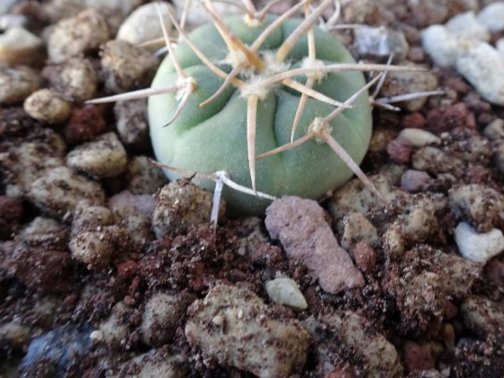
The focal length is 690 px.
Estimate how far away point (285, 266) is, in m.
0.061
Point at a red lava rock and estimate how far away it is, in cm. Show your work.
Location: (311, 242)
Edges: (274, 201), (352, 287)
Apparent span = sqrt((352 - 274)^2 + (287 - 201)^2) = 116 px
Actual span ≈ 1.0 cm
Distance from the camera = focal length * actual span / apparent span = 690 * 1.0 / 116 = 5.9 cm
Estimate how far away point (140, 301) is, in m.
0.058
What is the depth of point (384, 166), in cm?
7.3
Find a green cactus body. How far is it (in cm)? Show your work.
Location: (273, 126)
Edges: (148, 108), (370, 130)
Apparent span = sqrt((370 - 148)^2 + (130 - 108)^2) = 223 px
Actual span ≈ 2.1 cm
Distance from the camera = focal length * actual span / apparent span = 690 * 2.1 / 223 = 6.5 cm
